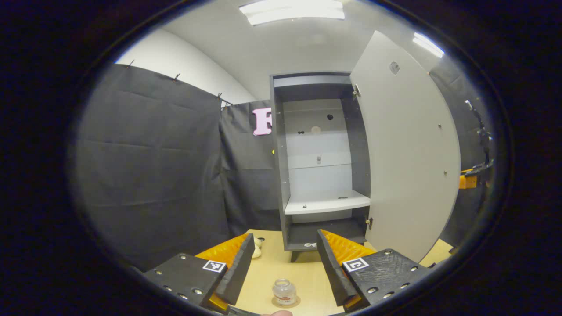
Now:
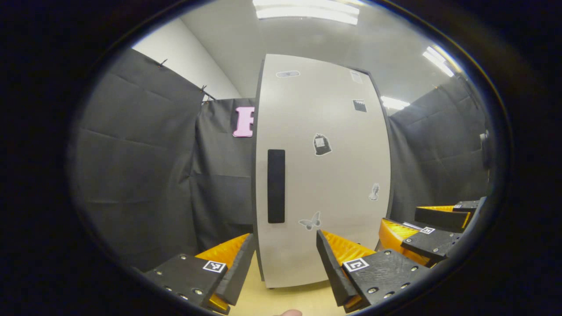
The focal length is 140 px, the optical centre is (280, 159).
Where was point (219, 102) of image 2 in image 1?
[236, 106]
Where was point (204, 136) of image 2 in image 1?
[230, 138]
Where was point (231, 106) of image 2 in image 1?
[247, 109]
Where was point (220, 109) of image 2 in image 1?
[238, 112]
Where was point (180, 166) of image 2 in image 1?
[210, 168]
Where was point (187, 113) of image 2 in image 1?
[209, 119]
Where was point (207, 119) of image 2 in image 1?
[228, 122]
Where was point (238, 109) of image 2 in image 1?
[254, 111]
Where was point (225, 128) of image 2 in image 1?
[246, 129]
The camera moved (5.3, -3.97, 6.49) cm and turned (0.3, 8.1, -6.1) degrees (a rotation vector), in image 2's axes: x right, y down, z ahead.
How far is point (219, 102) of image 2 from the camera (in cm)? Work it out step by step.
Same point in image 1: (236, 106)
Lens distortion: too large to triangulate
Depth ≈ 121.5 cm
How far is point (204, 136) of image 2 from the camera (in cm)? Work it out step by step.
Same point in image 1: (230, 138)
Lens distortion: too large to triangulate
Depth ≈ 107.0 cm
